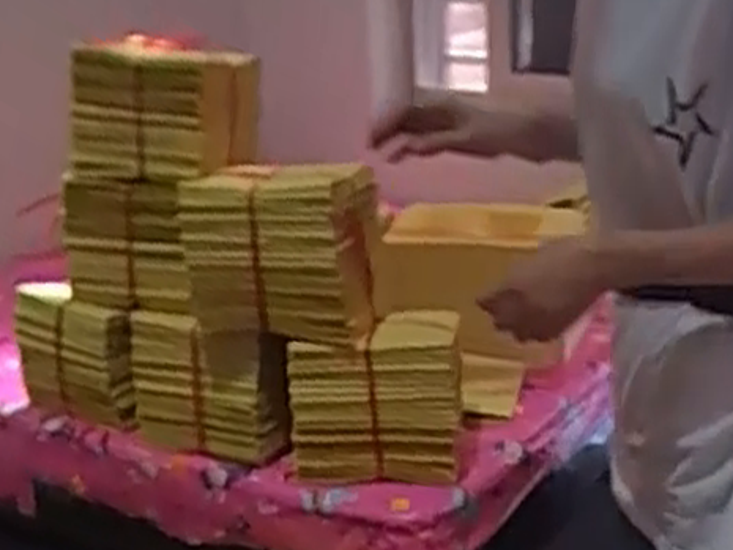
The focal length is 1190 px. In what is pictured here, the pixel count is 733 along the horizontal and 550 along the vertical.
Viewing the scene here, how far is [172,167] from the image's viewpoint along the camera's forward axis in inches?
48.66

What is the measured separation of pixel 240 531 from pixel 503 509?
0.280 metres

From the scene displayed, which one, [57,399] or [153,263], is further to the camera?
[57,399]

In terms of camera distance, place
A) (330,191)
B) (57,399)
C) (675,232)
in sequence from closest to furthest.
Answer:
1. (675,232)
2. (330,191)
3. (57,399)

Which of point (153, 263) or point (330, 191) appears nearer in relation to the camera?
point (330, 191)

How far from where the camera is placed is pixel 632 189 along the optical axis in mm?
1027

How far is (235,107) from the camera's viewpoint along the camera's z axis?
4.053ft

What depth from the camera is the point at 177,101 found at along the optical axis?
1.245 metres

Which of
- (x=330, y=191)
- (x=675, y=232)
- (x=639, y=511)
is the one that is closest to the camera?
(x=675, y=232)

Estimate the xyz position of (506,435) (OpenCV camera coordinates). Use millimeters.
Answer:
(155, 178, 1306)

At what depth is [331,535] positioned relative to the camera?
3.959 feet

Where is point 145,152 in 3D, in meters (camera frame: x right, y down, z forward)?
(-0.229, -0.128, 1.264)

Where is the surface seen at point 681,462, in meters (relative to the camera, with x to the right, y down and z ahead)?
(0.307, 0.183, 1.136)

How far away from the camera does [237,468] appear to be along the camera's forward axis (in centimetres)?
125.7

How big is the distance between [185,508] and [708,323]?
603 millimetres

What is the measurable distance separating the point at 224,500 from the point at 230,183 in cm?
34.2

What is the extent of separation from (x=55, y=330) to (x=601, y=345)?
0.690 metres

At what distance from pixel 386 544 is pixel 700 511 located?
31.0 cm

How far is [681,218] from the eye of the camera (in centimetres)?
101.9

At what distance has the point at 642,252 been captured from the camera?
1003mm

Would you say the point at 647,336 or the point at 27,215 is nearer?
the point at 647,336

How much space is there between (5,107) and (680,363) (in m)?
0.786

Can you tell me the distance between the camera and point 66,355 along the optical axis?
4.572 ft
